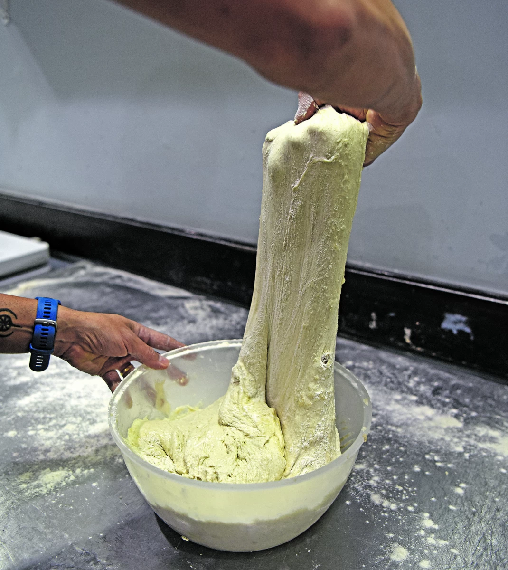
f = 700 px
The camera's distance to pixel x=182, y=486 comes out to 66.1 cm.
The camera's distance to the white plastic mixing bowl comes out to 65.8 cm.
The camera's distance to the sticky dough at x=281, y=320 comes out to 74.8 cm.
